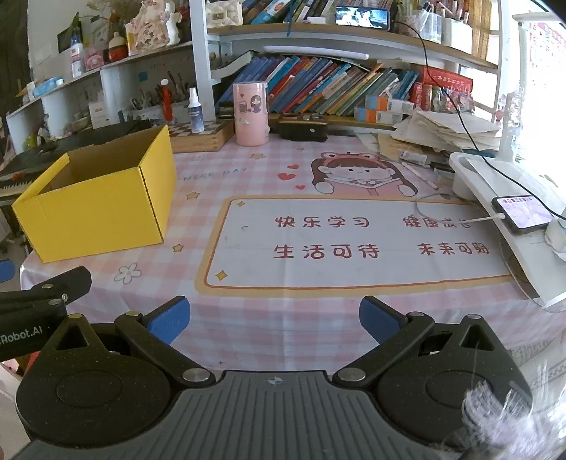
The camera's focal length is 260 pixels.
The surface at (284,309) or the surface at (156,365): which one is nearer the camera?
surface at (156,365)

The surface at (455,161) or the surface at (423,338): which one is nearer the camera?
surface at (423,338)

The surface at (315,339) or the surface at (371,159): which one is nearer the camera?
surface at (315,339)

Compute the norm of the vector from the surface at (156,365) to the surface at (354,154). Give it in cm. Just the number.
61.3

